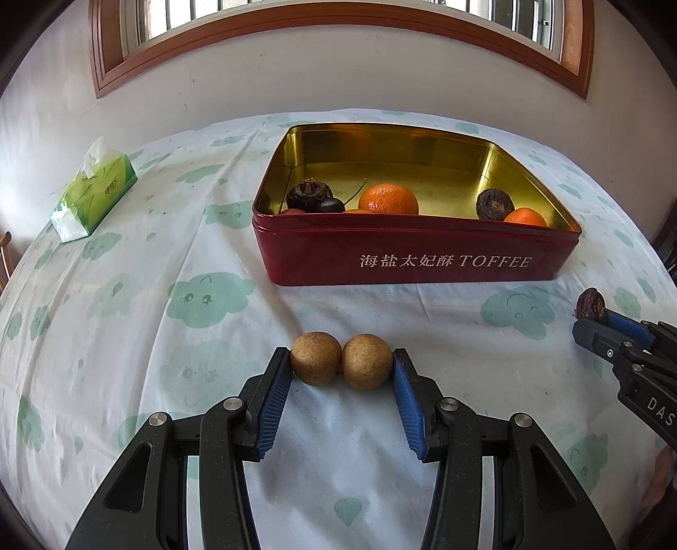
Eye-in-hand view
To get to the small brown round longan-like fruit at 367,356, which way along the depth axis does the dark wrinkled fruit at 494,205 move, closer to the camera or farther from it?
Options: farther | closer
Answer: closer
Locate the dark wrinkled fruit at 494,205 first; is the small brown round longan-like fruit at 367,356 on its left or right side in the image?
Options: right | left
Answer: left
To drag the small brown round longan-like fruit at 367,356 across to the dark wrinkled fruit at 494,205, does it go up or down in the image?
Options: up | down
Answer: up
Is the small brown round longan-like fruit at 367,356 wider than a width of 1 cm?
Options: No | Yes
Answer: Yes
